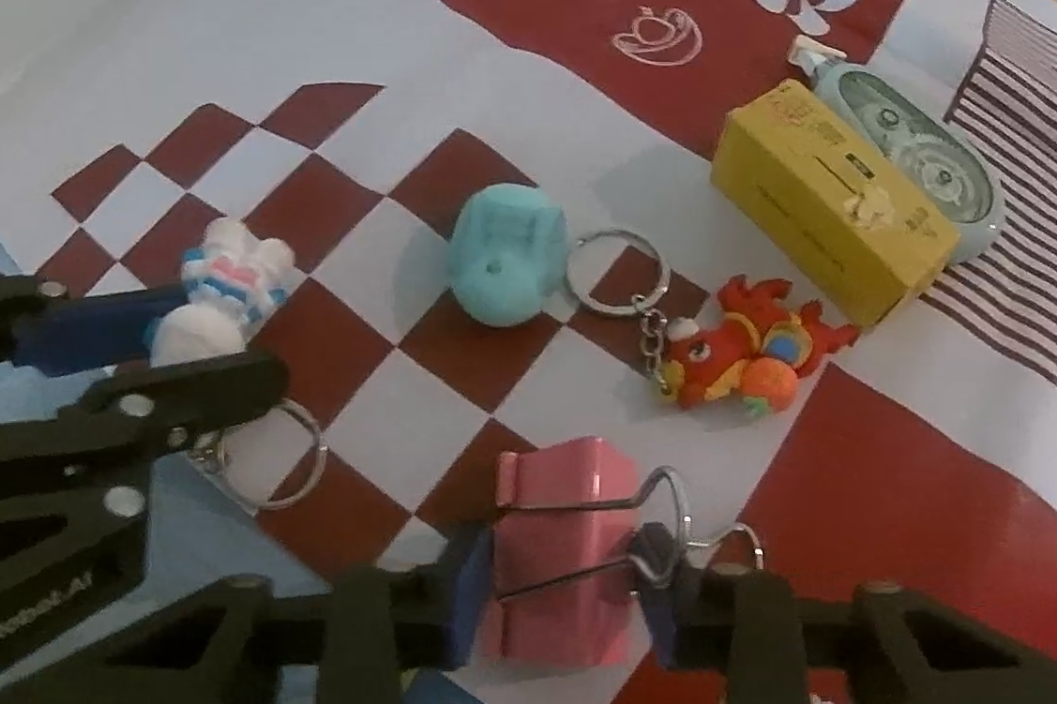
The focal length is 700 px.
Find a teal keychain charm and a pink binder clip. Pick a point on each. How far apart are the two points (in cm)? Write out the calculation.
Teal keychain charm: at (506, 267), depth: about 17.5 cm
Pink binder clip: at (558, 562), depth: about 13.3 cm
Offset in the image plane: about 6.5 cm
Depth offset = 17.5 - 13.3 = 4.2 cm
Straight-line distance = sqrt(offset in the image plane^2 + depth offset^2) = sqrt(6.5^2 + 4.2^2) = 7.7 cm
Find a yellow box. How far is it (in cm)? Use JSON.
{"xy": [835, 216], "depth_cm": 17.6}
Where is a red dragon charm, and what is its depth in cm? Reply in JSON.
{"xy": [746, 361], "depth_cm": 18.1}
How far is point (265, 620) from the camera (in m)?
0.080
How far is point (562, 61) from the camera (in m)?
0.225
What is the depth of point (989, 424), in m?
0.185
